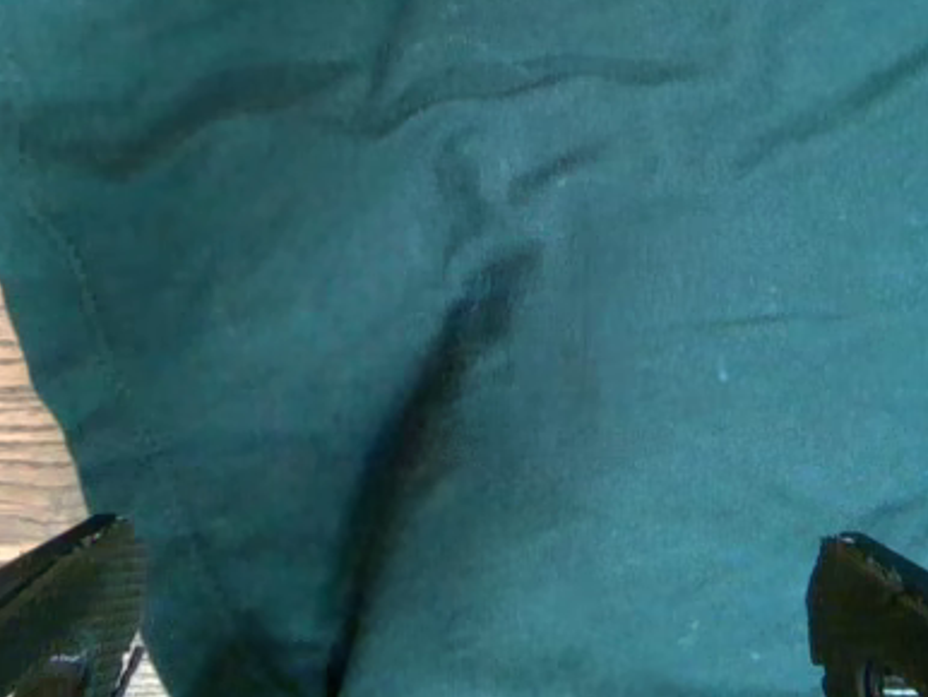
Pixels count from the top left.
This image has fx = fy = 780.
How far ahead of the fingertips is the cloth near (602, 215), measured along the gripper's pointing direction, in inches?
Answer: 4 in
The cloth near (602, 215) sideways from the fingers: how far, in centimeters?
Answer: 3 cm to the right
